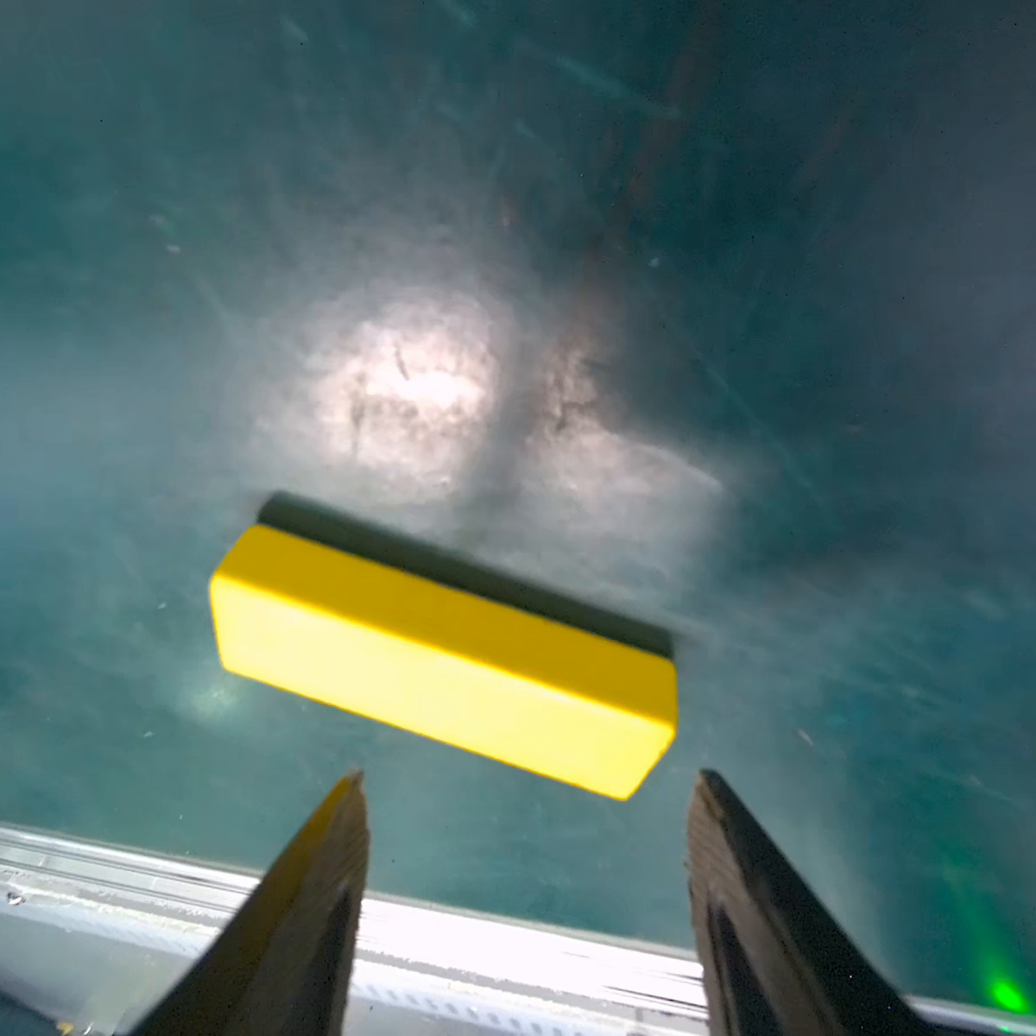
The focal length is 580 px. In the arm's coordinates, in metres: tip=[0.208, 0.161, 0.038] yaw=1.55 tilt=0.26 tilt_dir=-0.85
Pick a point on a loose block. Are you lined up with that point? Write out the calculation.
Loose block: pixel (439, 662)
Where the gripper would land: (535, 720)
Error right in the picture ~ -0.019 m
Error up in the picture ~ 0.011 m
Picture right, in the arm's axes = (cos(yaw), sin(yaw)) = (cos(1.55), sin(1.55)) = (0.021, 1.000)
Picture up, in the arm's axes = (-sin(yaw), cos(yaw)) = (-1.000, 0.021)
Move = error right * picture right + error up * picture up = -0.019 * (0.021, 1.000) + 0.011 * (-1.000, 0.021) = (-0.011, -0.019) m
New position = tip + move = (0.208, 0.161) + (-0.011, -0.019) = (0.197, 0.142) m
Length of the move = sqrt((-0.011)**2 + (-0.019)**2) = 0.022 m
Lined up (within 0.02 m)? 0.022 >= 0.02, so no
